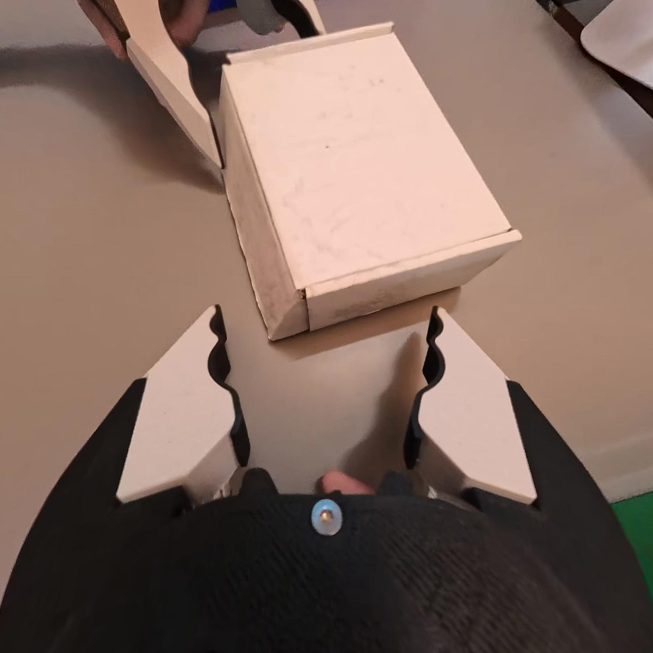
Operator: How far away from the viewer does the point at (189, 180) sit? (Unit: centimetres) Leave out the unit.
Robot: 19.5
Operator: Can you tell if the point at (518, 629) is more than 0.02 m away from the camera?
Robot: yes
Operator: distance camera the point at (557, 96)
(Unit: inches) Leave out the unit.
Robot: 9.1
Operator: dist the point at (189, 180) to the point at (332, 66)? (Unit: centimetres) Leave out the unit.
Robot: 11.6
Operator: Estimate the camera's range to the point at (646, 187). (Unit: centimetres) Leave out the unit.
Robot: 20.5
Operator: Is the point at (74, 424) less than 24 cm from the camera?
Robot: yes
